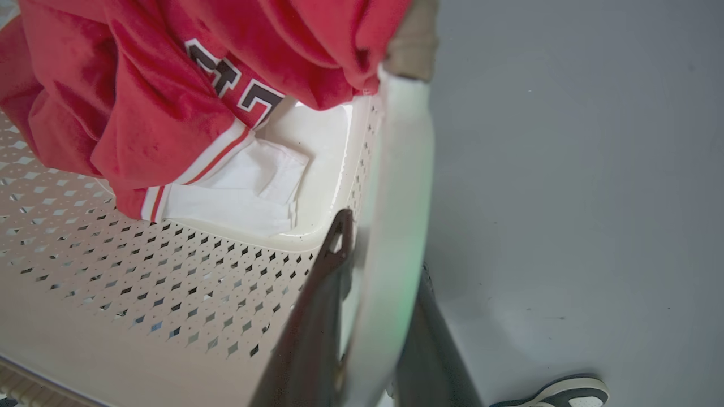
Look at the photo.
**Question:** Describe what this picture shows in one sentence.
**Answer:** A gripper is at the rim of a pale, perforated laundry basket holding a red garment with white lettering and a folded white cloth, with part of a shoe visible on the floor nearby.

**Question:** Quick one: depth of point 552,137? In inches, please.
**Answer:** 16.6

**Question:** Which one is deeper in the image, point 151,102 or point 187,220?
**Answer:** point 187,220

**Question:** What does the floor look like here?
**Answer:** Plain, smooth and grey

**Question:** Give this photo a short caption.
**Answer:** Red garment in a laundry basket

**Question:** Range to the white cloth at 237,193? In inches, please.
**Answer:** 9.7

**Question:** Checking: how far is point 112,205 from my camera right now? In inches, please.
**Answer:** 10.4

